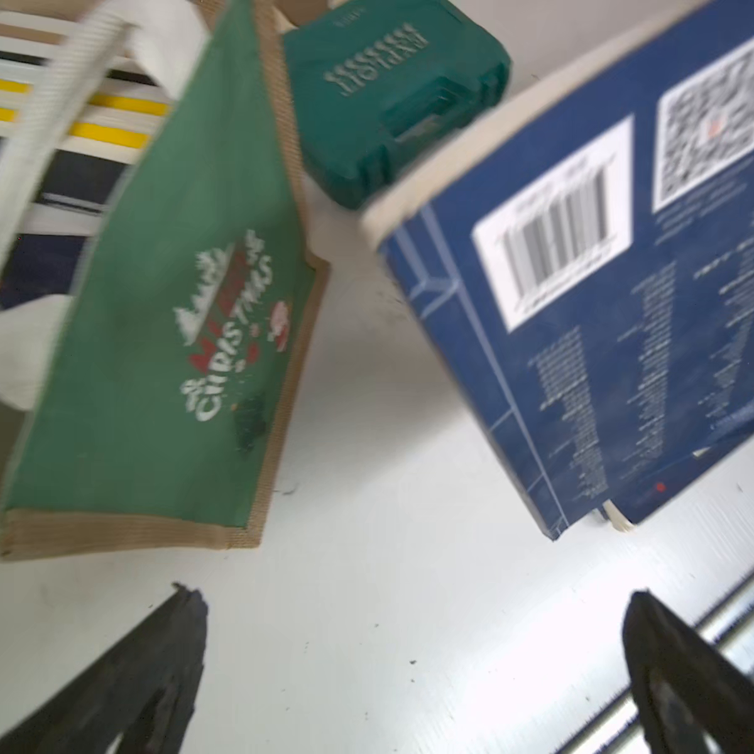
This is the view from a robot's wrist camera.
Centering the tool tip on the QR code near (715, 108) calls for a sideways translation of 64 millimeters to the right.
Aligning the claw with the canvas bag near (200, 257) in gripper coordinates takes 108 millimeters to the left and 42 millimeters up.
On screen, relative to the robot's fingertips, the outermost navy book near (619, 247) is higher.
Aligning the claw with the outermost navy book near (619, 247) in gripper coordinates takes 52 millimeters to the right and 67 millimeters up.
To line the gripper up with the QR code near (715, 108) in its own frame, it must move 95 millimeters up.
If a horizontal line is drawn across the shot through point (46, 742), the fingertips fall above it.
